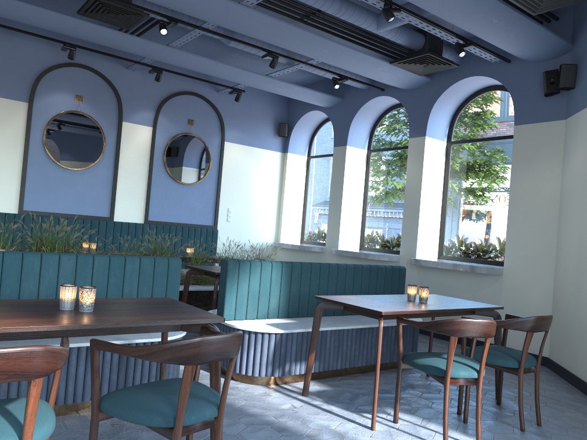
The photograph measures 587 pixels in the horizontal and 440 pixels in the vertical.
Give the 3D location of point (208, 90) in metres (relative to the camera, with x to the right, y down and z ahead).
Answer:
(-1.45, -2.20, 8.74)

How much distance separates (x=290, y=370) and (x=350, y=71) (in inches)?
177

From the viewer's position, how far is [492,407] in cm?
397

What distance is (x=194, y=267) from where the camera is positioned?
5.48 m

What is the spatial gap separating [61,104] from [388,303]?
230 inches

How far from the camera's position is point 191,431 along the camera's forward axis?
2.12 meters

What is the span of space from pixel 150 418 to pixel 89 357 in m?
1.31

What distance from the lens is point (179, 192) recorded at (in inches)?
334

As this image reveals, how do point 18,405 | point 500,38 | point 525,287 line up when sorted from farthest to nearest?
1. point 525,287
2. point 500,38
3. point 18,405

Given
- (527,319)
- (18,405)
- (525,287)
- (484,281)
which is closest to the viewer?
(18,405)

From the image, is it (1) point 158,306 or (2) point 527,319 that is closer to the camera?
(1) point 158,306

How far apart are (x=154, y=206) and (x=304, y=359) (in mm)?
4859

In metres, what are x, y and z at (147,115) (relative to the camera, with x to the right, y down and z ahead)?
(-2.29, -1.65, 8.12)

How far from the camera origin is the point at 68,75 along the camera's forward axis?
740cm

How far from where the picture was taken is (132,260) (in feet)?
12.2

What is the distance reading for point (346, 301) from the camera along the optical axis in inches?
146

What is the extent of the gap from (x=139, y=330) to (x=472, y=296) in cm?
483

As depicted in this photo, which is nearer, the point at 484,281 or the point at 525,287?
the point at 525,287

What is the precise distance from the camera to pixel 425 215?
282 inches

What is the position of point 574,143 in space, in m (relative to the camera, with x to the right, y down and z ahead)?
(2.89, -0.79, 5.29)

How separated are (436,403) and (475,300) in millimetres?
2617

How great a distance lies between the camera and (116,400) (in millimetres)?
2139

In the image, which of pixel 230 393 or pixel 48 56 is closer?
pixel 230 393
